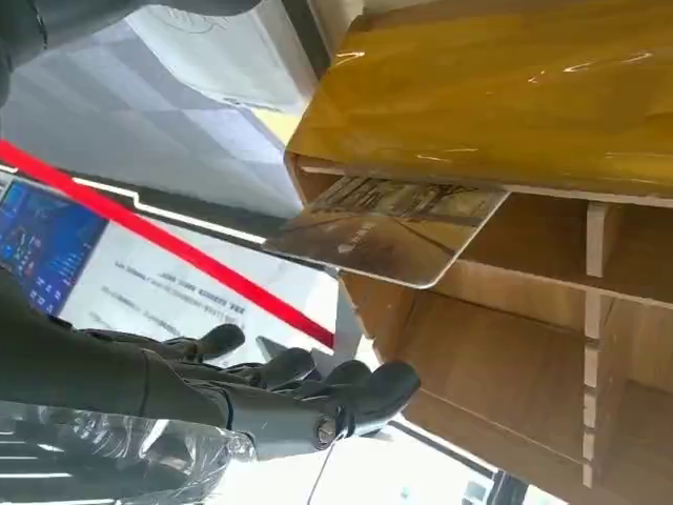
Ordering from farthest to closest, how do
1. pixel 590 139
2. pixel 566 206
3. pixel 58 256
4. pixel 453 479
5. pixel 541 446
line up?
pixel 58 256 > pixel 453 479 > pixel 541 446 > pixel 566 206 > pixel 590 139

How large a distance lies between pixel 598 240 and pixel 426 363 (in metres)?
0.134

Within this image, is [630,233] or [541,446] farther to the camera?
[541,446]

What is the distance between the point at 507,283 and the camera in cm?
21.3

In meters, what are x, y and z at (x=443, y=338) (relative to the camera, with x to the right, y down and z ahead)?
(0.054, 0.044, 0.237)

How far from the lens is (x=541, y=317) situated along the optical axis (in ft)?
0.710

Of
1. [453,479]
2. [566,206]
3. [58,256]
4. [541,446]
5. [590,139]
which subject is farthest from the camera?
[58,256]

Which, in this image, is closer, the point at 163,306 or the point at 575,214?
the point at 575,214

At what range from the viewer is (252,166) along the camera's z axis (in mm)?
2751

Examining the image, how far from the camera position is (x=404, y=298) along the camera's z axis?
0.245 meters

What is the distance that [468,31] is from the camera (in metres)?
0.144

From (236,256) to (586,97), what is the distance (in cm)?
370.7

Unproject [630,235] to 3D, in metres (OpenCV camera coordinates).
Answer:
(0.077, -0.005, 0.127)

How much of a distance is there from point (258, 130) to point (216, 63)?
2.143 meters

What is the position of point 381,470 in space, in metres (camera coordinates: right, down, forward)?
(0.329, 1.643, 3.442)

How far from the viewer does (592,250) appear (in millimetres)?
118

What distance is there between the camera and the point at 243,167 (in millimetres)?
2843

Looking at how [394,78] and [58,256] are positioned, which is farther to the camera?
[58,256]

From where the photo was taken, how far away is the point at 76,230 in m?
5.037

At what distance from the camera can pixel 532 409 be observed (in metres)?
0.203

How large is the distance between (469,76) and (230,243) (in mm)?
3770

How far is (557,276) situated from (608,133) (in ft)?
0.130

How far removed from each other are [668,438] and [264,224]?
353.1 centimetres
